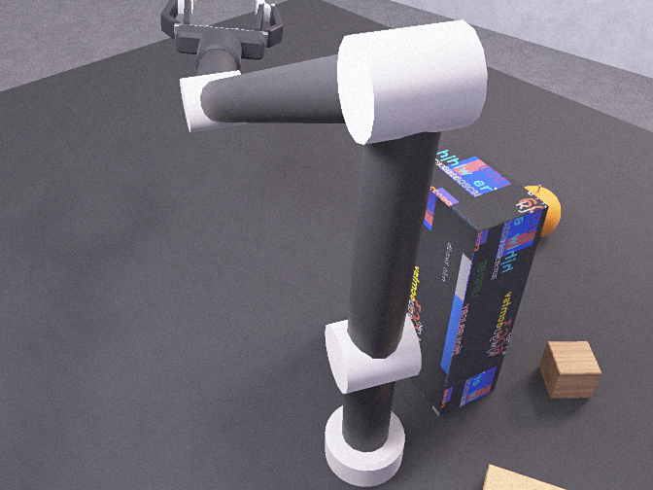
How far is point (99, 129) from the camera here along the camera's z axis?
1.021 metres

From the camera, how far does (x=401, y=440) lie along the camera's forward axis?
557 mm

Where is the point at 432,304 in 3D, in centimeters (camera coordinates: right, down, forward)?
(9.4, 5.3, 55.5)

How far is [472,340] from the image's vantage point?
555mm

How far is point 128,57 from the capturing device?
1.227 metres

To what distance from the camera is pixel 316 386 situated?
64.0 cm

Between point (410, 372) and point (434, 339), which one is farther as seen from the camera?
point (434, 339)

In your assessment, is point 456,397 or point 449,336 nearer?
point 449,336

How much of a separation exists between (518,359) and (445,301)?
184 millimetres

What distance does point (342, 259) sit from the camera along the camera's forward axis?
0.786 meters

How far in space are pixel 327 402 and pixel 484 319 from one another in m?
0.183

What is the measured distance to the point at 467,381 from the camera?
0.598m

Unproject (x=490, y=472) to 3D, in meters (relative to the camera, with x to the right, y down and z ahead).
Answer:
(0.142, 0.197, 0.548)

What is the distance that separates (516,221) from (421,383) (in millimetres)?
221

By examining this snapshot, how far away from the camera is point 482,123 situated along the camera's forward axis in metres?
1.037

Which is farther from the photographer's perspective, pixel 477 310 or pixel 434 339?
pixel 434 339

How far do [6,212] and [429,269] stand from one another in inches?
24.34
